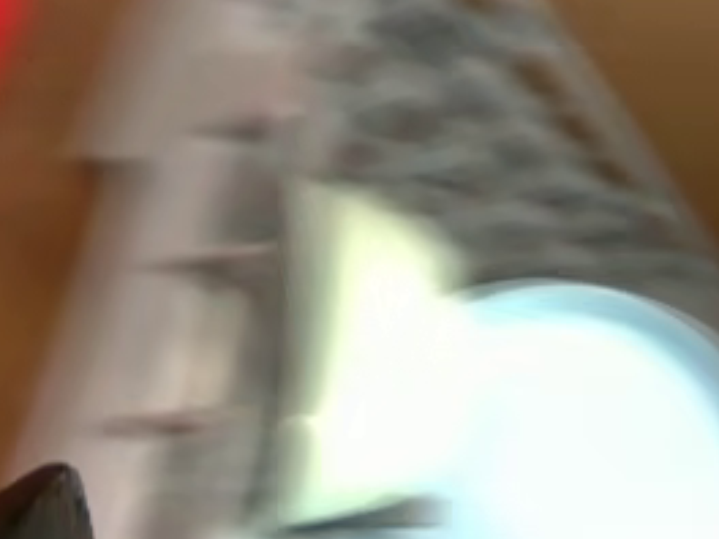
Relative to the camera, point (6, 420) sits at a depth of 0.306 m.
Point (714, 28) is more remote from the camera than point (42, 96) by 0.198 m.
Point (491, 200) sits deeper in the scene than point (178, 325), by 0.196 m.
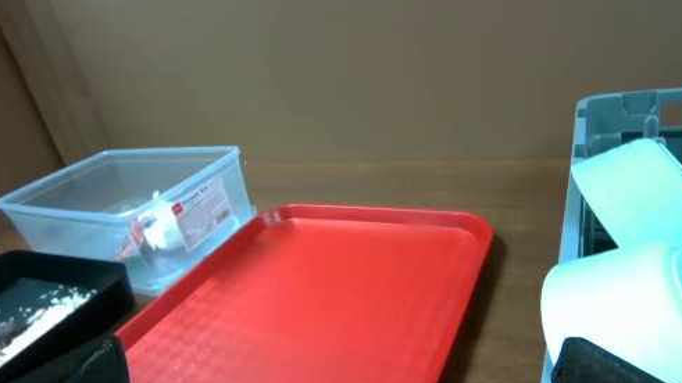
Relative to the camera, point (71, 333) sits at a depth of 0.420 m.
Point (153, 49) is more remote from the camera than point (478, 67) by 0.254 m.
